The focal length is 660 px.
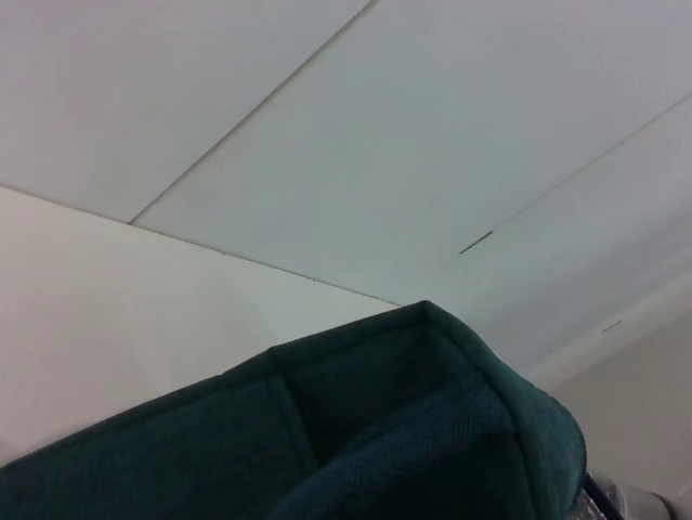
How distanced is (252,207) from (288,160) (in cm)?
5.2

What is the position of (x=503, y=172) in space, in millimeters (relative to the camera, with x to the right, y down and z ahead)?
(143, -80, 606)

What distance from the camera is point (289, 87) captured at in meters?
0.403

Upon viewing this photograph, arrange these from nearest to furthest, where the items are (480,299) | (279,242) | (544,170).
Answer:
1. (279,242)
2. (544,170)
3. (480,299)

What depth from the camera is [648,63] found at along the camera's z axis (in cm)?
55.1

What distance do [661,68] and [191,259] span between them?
421mm

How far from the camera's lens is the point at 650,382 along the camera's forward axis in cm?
164.0

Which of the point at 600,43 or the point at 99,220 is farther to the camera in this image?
the point at 600,43

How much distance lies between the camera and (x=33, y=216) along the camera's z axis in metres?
0.387

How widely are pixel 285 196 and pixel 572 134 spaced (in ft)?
0.906

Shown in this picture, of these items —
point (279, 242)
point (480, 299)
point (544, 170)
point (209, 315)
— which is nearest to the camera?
point (209, 315)

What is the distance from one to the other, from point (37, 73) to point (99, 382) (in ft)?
0.530

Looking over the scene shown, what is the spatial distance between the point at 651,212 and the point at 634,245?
0.093 meters

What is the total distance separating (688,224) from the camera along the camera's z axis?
97.4 cm

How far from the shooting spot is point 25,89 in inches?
13.03

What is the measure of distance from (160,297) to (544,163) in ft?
1.242

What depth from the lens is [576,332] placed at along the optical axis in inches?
49.96

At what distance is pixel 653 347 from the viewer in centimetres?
164.3

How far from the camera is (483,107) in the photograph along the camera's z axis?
50.5 centimetres

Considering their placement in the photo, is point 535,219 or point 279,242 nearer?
point 279,242

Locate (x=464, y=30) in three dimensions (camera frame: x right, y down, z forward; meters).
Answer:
(0.075, -0.146, 0.425)

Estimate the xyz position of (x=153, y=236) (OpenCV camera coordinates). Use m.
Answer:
(-0.137, -0.017, 0.470)

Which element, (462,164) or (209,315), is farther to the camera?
(462,164)
